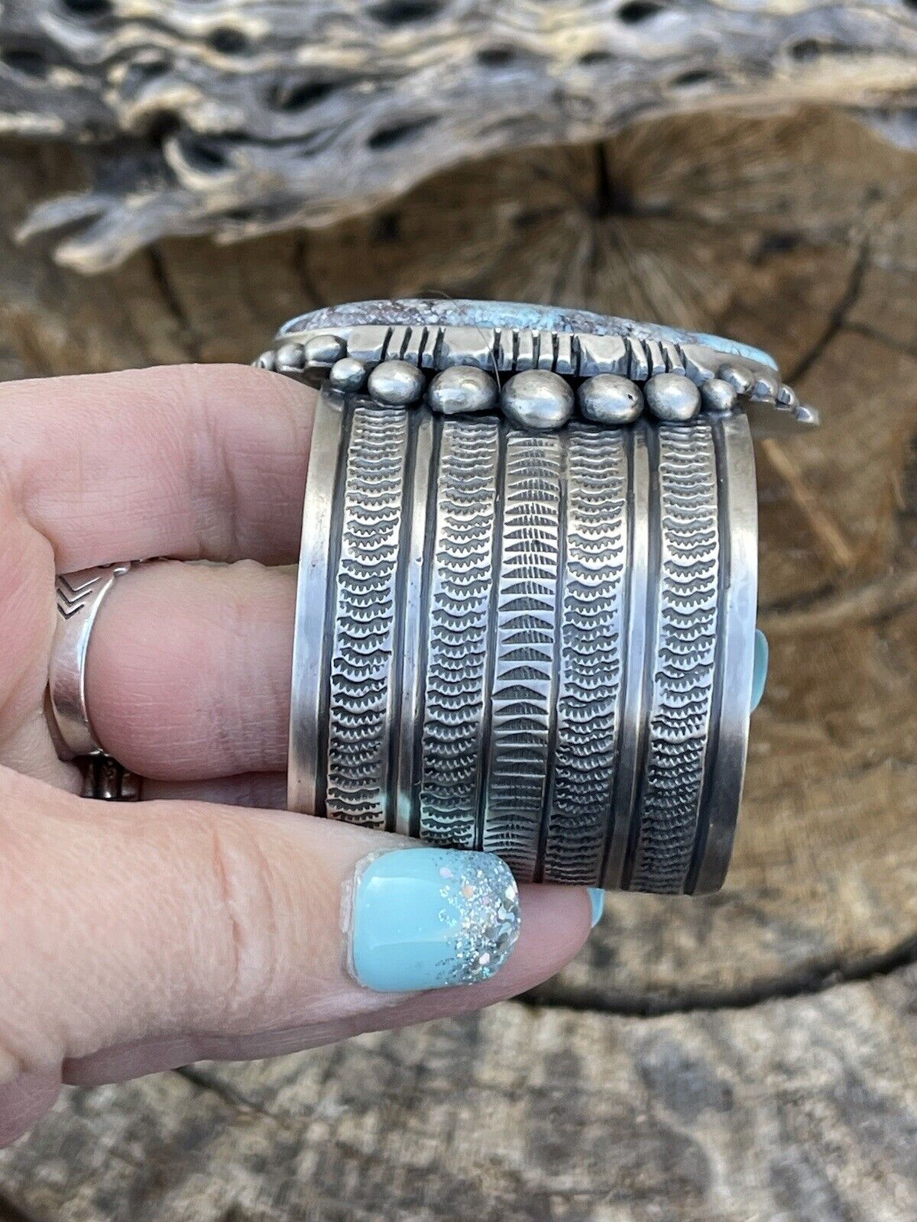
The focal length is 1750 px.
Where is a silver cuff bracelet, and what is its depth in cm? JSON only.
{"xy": [529, 584], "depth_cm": 15.4}
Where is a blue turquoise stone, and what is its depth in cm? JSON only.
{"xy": [505, 319], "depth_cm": 17.0}
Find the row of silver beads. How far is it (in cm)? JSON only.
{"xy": [516, 390], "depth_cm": 16.2}
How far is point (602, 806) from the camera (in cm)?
15.9
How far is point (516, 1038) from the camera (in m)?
0.181
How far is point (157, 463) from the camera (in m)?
0.174
